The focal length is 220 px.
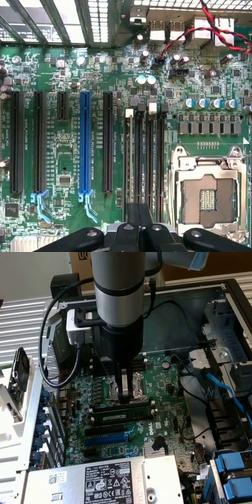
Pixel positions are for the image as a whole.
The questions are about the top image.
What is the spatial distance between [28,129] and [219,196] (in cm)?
19.2

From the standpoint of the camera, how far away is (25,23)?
6.42 inches

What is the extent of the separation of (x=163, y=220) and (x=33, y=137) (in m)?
0.144

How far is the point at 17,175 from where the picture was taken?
19.7 centimetres

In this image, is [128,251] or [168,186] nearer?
[128,251]

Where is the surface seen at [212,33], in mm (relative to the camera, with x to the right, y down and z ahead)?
(74, -79, 191)

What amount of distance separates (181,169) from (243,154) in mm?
66

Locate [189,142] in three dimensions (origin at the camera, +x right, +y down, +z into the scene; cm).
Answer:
(6.1, 1.6, 21.6)

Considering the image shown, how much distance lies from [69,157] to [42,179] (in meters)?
0.031

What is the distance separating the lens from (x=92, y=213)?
0.208 meters

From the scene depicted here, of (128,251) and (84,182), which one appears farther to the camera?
(84,182)

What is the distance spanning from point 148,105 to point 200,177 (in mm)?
84

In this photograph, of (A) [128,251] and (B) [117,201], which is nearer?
(A) [128,251]

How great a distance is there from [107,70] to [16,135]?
0.333ft

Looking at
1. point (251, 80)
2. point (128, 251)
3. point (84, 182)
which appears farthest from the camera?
point (251, 80)

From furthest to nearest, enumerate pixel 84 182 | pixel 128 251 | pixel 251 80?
pixel 251 80
pixel 84 182
pixel 128 251

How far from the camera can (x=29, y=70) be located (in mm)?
204

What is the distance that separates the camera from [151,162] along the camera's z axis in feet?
0.684

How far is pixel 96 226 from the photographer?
20.8 cm

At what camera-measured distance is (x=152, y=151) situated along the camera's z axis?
210 mm

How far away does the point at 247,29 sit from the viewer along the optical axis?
0.211 meters

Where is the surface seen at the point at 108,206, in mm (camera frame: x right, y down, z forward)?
(-17, 75, 209)

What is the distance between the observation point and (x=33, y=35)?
18.6 centimetres
